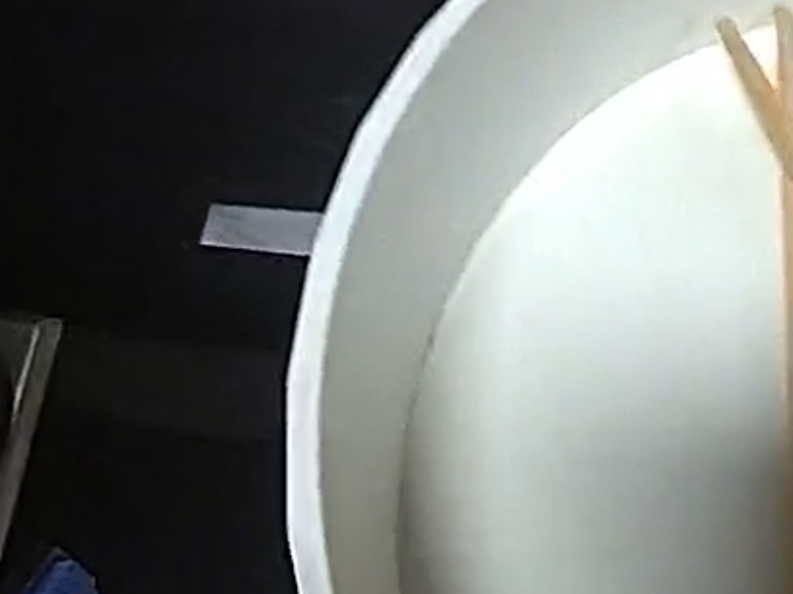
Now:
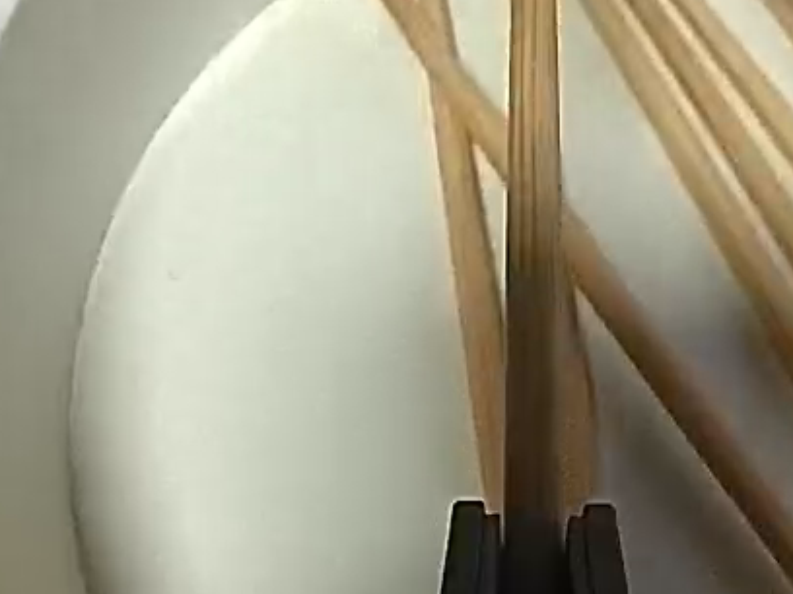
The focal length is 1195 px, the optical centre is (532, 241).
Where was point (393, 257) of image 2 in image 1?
[732, 339]
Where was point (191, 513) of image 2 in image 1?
[511, 542]
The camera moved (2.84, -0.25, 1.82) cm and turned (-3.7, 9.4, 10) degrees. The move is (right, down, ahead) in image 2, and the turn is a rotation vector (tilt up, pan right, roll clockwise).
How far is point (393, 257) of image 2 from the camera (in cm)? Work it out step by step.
In image 1: (732, 339)
Lens distortion: small
Corrected for the turn = (732, 339) rotated by (3.7, -9.4, -10) degrees = (542, 242)
Disparity in x = 542 − 393 = 149 px
Pixels from centre = 542 − 532 = 10 px
Depth = (focal length × move right − pixels from centre × move ahead) ÷ disparity = (1195 × 2.84 − 10 × 1.82) ÷ 149 = (3393.8 − 18.2) ÷ 149 = 3375.6 ÷ 149 = 22.7 cm
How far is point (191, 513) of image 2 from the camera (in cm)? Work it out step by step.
In image 1: (511, 542)
Lens distortion: too large to triangulate
Depth ≈ 19.6 cm
